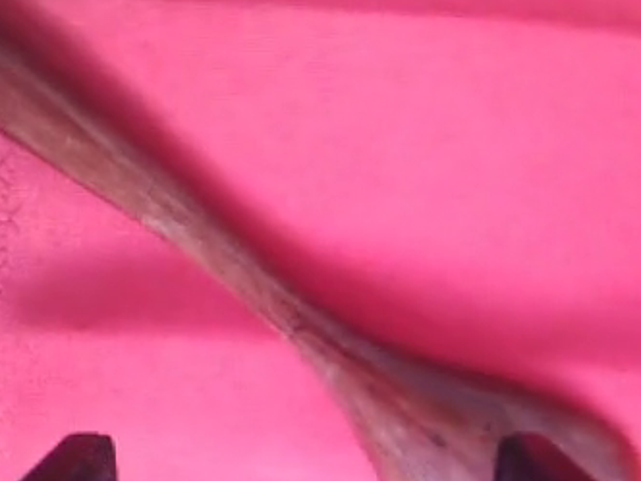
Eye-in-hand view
From pixel (27, 153) to the dark wooden spoon seen at (172, 223) it is 2.6 cm.
The 3D distance between pixel (618, 33) and pixel (514, 358) comes to 5.8 cm.
Seen from the camera, pixel (618, 33) lies at a depth of 14.9 cm.
The distance from the camera to the dark wooden spoon seen at (172, 223) comes out to 16.1 cm.
The distance between the lens and pixel (267, 122) is 15.5 cm.
Of pixel (55, 474) and pixel (514, 358), the camera is closer to pixel (55, 474).
